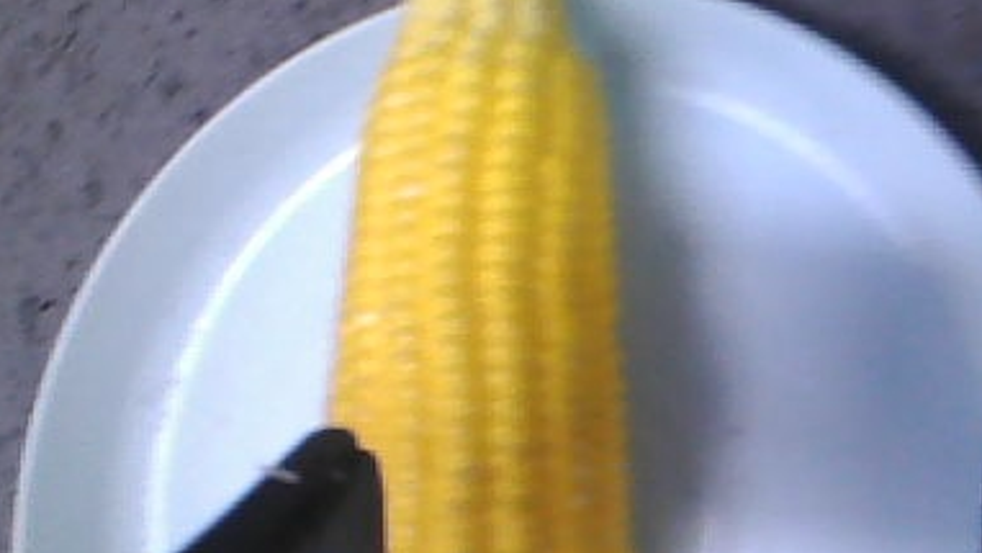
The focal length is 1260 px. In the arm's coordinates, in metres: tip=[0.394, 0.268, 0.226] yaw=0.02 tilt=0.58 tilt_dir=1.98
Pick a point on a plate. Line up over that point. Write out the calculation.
Plate: pixel (834, 284)
Spot straight below the gripper: (839, 454)
Gap right in the picture ≈ 0.001 m
Gap up in the picture ≈ 0.028 m
Picture right, in the arm's axes = (cos(yaw), sin(yaw)) = (cos(0.02), sin(0.02)) = (1.000, 0.020)
Picture up, in the arm's axes = (-sin(yaw), cos(yaw)) = (-0.020, 1.000)
Move = gap right · picture right + gap up · picture up = 0.001 · (1.000, 0.020) + 0.028 · (-0.020, 1.000) = (0.000, 0.028) m
New position = tip + move = (0.394, 0.268) + (0.000, 0.028) = (0.394, 0.296) m
Length of the move = √(0.000² + 0.028²) = 0.028 m
Lined up before moving (within 0.02 m)? 0.028 ≥ 0.02, so no
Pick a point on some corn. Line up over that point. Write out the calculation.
Corn: pixel (479, 325)
Spot straight below the gripper: (839, 454)
Gap right in the picture ≈ -0.044 m
Gap up in the picture ≈ 0.020 m
Picture right, in the arm's axes = (cos(yaw), sin(yaw)) = (cos(0.02), sin(0.02)) = (1.000, 0.020)
Picture up, in the arm's axes = (-sin(yaw), cos(yaw)) = (-0.020, 1.000)
Move = gap right · picture right + gap up · picture up = -0.044 · (1.000, 0.020) + 0.020 · (-0.020, 1.000) = (-0.044, 0.019) m
New position = tip + move = (0.394, 0.268) + (-0.044, 0.019) = (0.350, 0.287) m
Length of the move = √((-0.044)² + 0.019²) = 0.048 m
Lined up before moving (within 0.02 m)? 0.048 ≥ 0.02, so no
